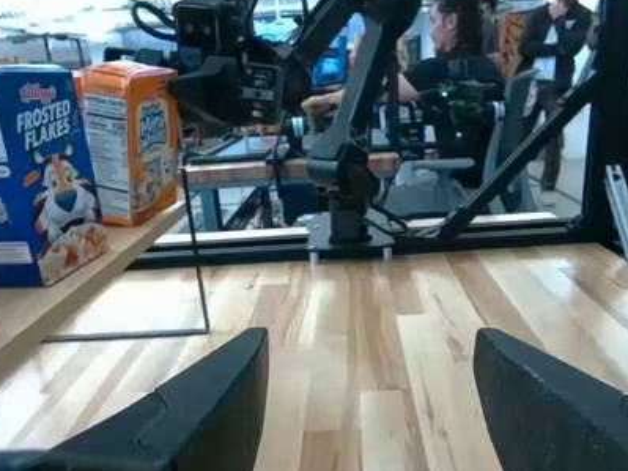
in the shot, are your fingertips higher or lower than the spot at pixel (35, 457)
higher

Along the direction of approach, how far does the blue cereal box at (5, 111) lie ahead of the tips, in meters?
0.182 meters

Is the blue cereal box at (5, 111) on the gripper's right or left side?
left

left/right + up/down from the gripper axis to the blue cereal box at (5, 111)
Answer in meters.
0.184 meters to the left / 0.040 meters up

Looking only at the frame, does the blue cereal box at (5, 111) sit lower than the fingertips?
no

